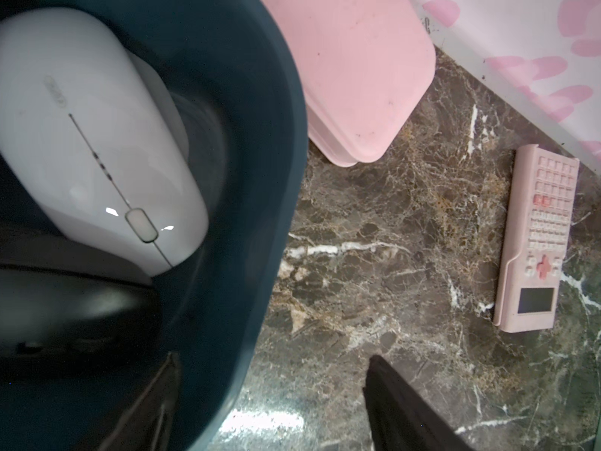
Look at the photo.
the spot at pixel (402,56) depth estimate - 15.5 cm.
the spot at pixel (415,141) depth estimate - 20.5 cm.
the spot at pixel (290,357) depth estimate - 17.0 cm.
